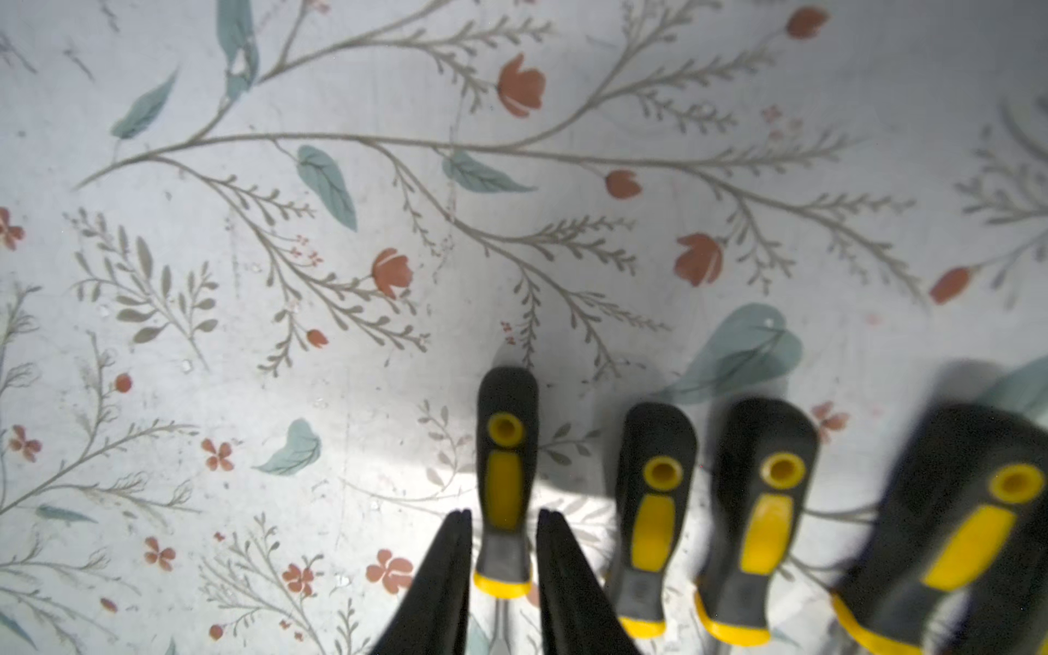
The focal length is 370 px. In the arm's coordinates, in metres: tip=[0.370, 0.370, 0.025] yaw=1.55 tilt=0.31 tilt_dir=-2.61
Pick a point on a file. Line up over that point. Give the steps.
File: pixel (506, 443)
Spot straight below the gripper: (510, 530)
Gap right in the image ≈ -0.001 m
Gap up in the image ≈ 0.026 m
Image right, in the arm's axes = (cos(yaw), sin(yaw)) = (cos(1.55), sin(1.55)) = (0.021, 1.000)
Image up, in the arm's axes = (-sin(yaw), cos(yaw)) = (-1.000, 0.021)
Move = gap right × image right + gap up × image up = -0.001 × (0.021, 1.000) + 0.026 × (-1.000, 0.021) = (-0.026, 0.000) m
New position = tip + move = (0.370, 0.370) + (-0.026, 0.000) = (0.344, 0.370) m
Length of the move = √((-0.026)² + 0.000²) = 0.026 m
Lined up before moving (within 0.02 m)? 0.026 ≥ 0.02, so no
